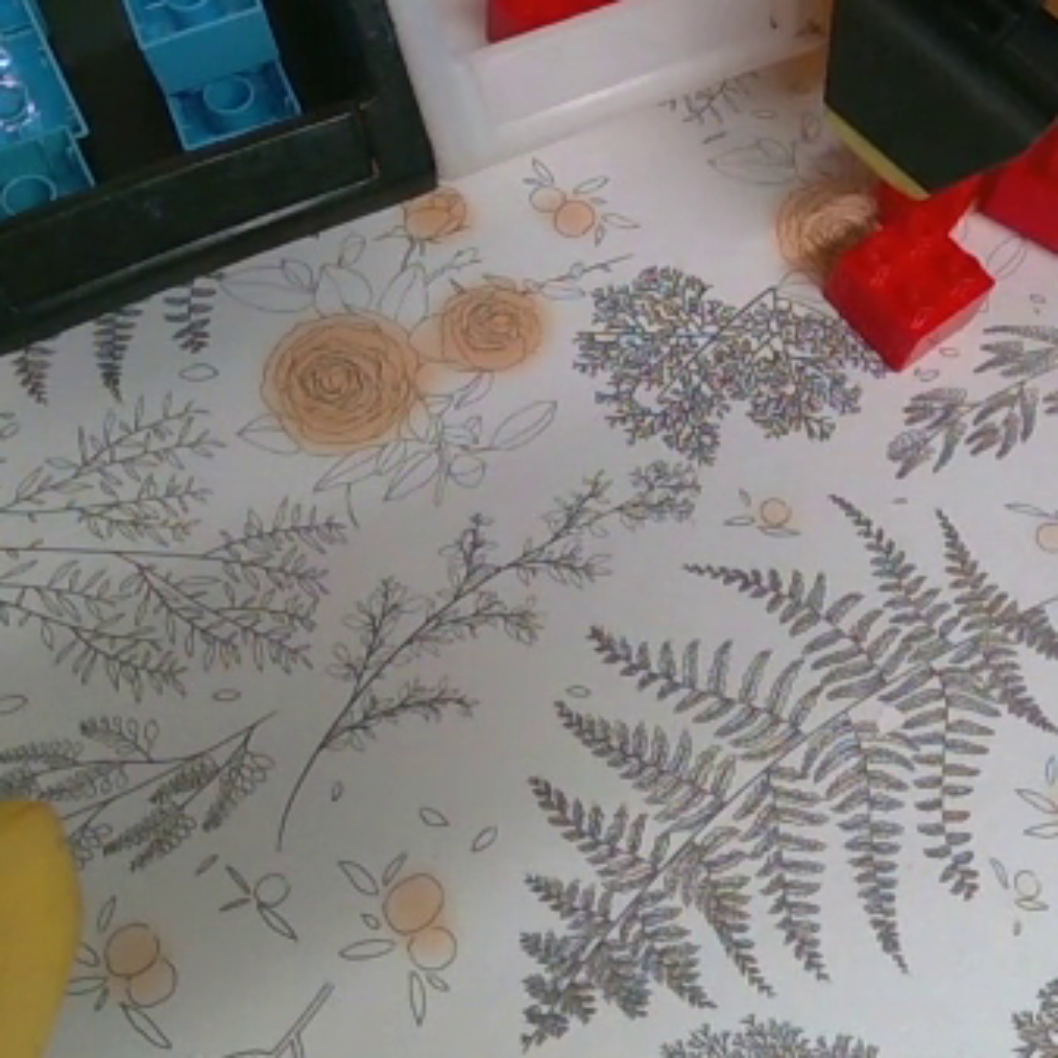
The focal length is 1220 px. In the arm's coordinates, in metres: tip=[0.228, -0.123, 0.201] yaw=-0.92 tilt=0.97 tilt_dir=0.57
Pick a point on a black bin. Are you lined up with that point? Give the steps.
Black bin: pixel (111, 245)
Spot straight below the gripper: (570, 1002)
Error right in the image ≈ -0.114 m
Error up in the image ≈ 0.156 m
Image right, in the arm's axes = (cos(yaw), sin(yaw)) = (cos(-0.92), sin(-0.92)) = (0.606, -0.796)
Image up, in the arm's axes = (-sin(yaw), cos(yaw)) = (0.796, 0.606)
Move = error right × image right + error up × image up = -0.114 × (0.606, -0.796) + 0.156 × (0.796, 0.606) = (0.055, 0.185) m
Target = tip + move = (0.228, -0.123) + (0.055, 0.185) = (0.283, 0.062) m
Length of the move = √(0.055² + 0.185²) = 0.193 m
Lined up (within 0.02 m)? 0.193 ≥ 0.02, so no
